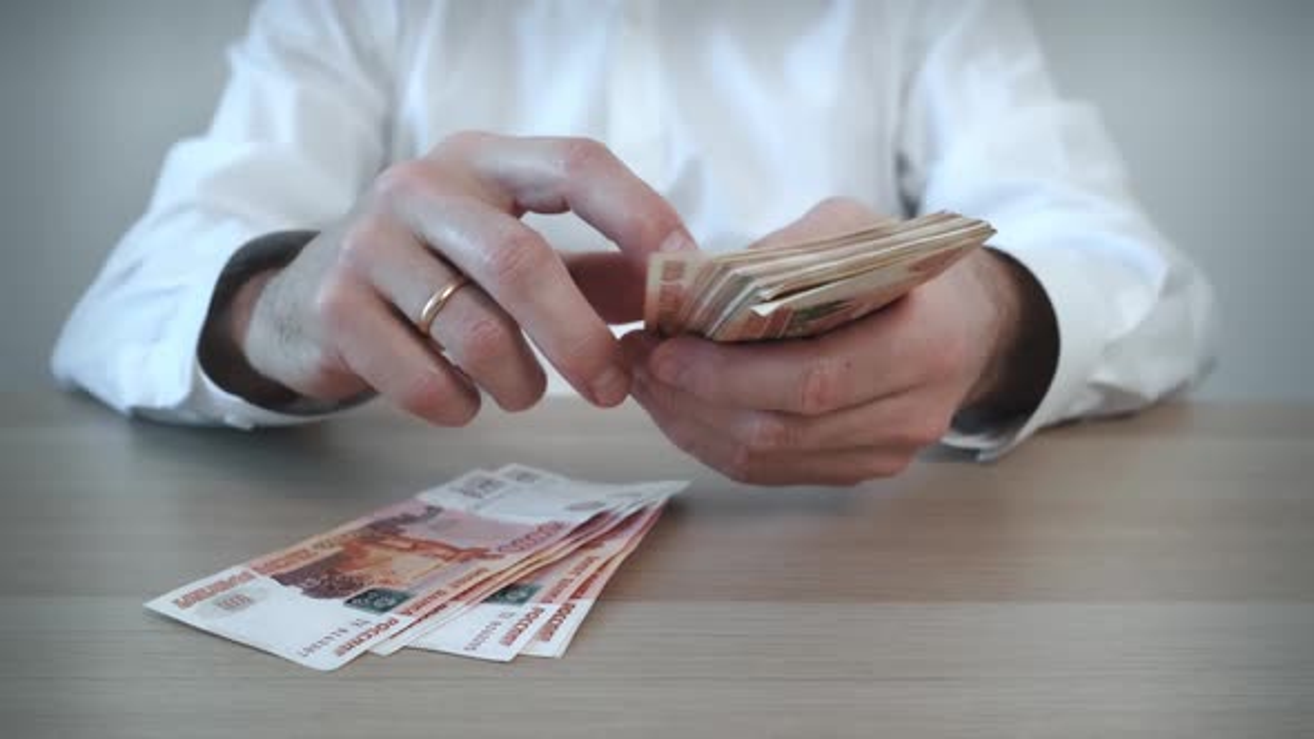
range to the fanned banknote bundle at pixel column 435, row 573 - 34.0 centimetres
